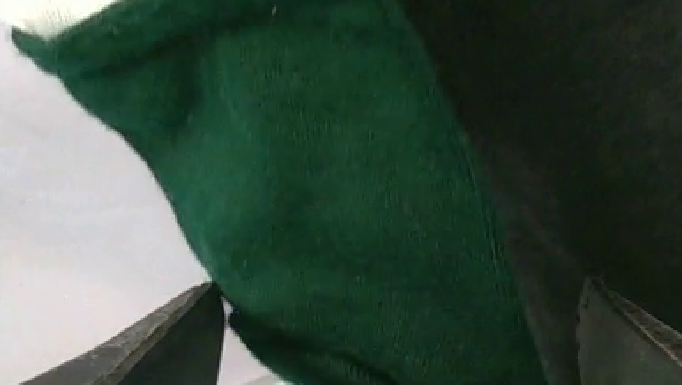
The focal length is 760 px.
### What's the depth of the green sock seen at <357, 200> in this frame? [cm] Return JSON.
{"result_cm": 12.7}

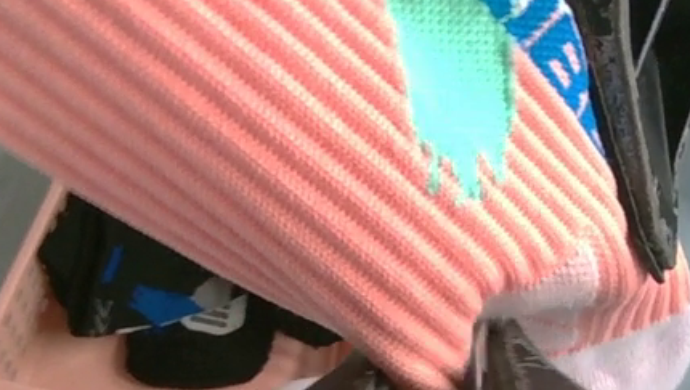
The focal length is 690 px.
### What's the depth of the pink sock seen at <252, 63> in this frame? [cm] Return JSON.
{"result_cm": 10.0}

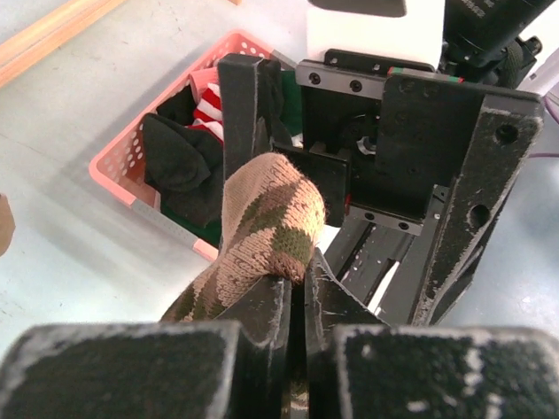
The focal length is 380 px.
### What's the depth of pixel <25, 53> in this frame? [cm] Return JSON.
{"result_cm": 52.6}

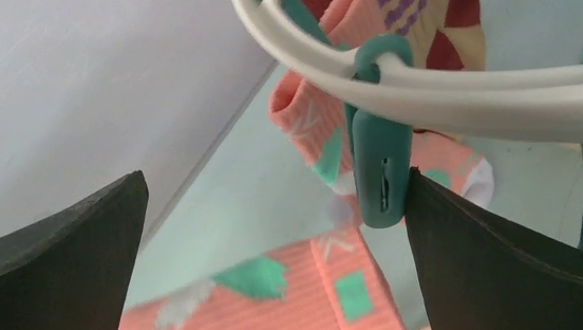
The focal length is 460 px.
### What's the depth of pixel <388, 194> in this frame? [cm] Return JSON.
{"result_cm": 13.6}

